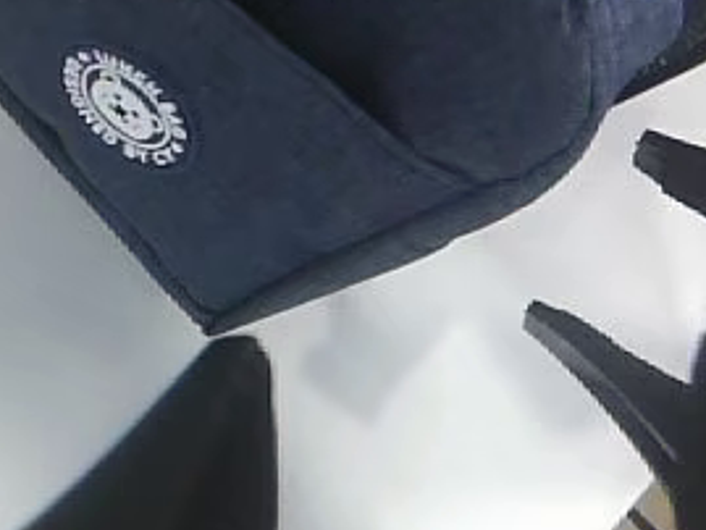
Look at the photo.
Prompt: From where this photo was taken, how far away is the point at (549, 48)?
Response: approximately 23.7 cm

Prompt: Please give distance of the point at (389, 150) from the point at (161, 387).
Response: approximately 13.3 cm

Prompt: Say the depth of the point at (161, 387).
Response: approximately 38.5 cm

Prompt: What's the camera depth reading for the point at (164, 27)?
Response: approximately 28.1 cm

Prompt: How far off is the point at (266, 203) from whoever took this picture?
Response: approximately 31.8 cm

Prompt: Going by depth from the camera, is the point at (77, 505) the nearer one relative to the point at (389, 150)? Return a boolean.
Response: true

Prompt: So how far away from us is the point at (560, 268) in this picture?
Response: approximately 47.0 cm

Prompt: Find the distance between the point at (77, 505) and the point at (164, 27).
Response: approximately 20.2 cm

